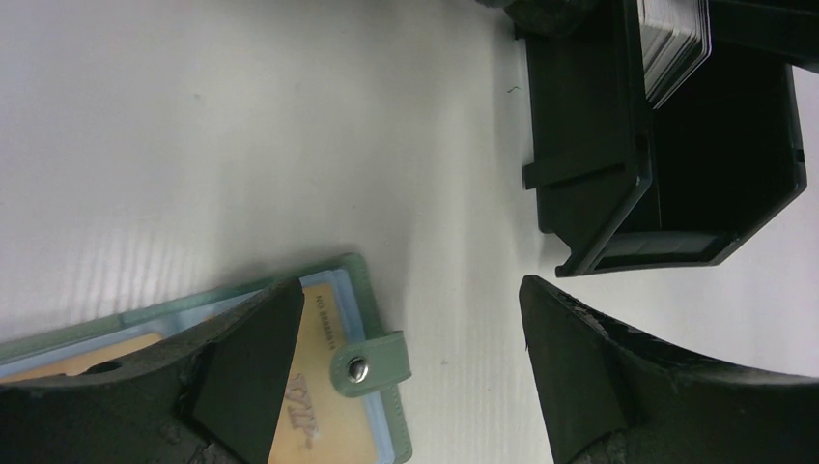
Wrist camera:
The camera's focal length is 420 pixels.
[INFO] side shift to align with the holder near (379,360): 14 millimetres left
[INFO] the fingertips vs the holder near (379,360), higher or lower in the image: higher
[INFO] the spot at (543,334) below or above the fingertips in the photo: below
